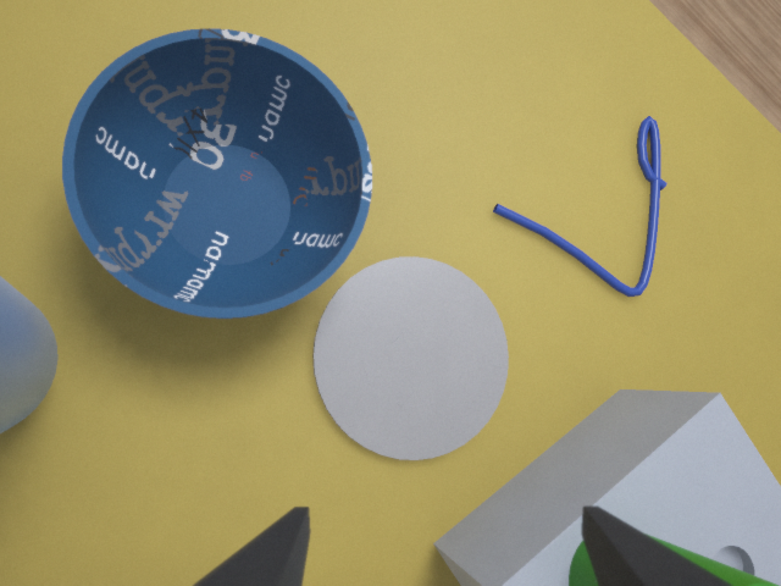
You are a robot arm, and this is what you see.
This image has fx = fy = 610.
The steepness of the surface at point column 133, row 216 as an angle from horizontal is 52°.
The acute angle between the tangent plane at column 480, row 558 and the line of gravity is 0°.
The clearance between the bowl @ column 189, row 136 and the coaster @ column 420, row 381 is 2.4 cm.
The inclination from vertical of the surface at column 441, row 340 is 90°.
